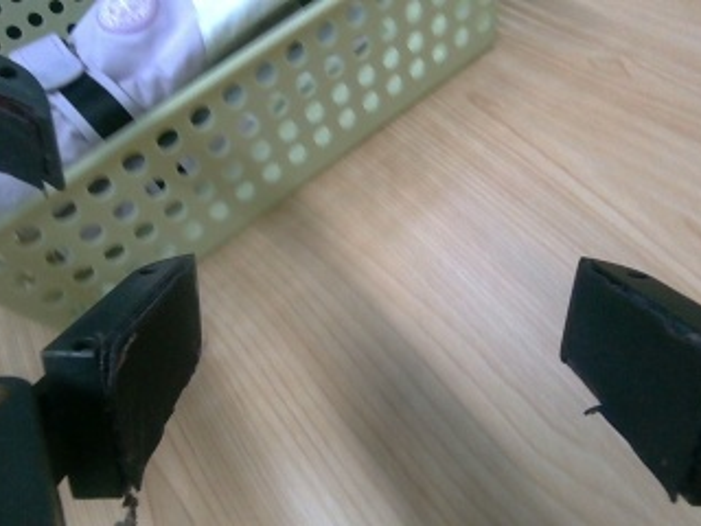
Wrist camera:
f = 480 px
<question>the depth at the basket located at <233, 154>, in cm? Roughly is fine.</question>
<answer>20 centimetres</answer>
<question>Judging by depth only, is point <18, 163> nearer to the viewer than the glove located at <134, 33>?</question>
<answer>yep</answer>
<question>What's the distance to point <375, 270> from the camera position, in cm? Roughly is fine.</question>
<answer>21 centimetres</answer>
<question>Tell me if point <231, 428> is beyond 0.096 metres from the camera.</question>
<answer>yep</answer>
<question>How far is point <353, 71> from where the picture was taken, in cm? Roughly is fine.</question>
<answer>21 centimetres</answer>
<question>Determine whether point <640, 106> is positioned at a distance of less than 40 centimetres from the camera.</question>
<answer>yep</answer>
